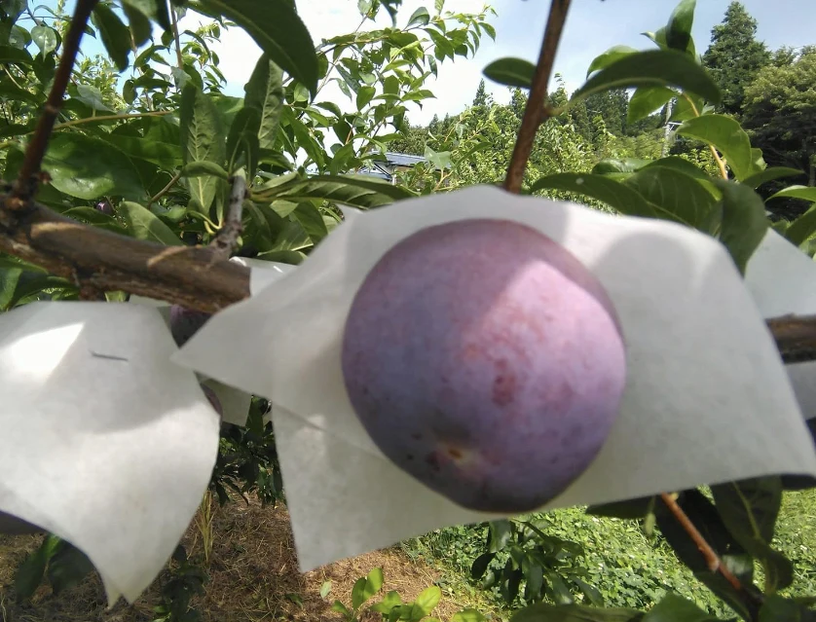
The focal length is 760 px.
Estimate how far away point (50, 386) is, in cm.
21.3
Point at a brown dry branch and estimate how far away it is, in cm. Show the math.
Pixel: (709, 551)
Opposite edges: (661, 493), (755, 607)
Size in the image = √((755 - 661)² + (607 - 493)²) = 148 px
Physical size ≈ 4.9 cm
Distance from the camera = focal length · physical size / size in the image = 760 · 4.9 / 148 = 25.2 cm
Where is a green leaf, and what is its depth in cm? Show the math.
Pixel: (342, 191)
Opposite edges: (266, 193), (412, 195)
Size in the image = √((412 - 266)² + (195 - 193)²) = 146 px
Physical size ≈ 5.3 cm
Distance from the camera = focal length · physical size / size in the image = 760 · 5.3 / 146 = 27.6 cm
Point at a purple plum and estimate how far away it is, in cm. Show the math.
Pixel: (485, 362)
Opposite edges: (403, 239), (564, 488)
Size in the image = √((564 - 403)² + (488 - 239)²) = 297 px
Physical size ≈ 6.7 cm
Distance from the camera = focal length · physical size / size in the image = 760 · 6.7 / 297 = 17.1 cm
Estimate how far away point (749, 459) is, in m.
0.17
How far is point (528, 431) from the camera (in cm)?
17.0
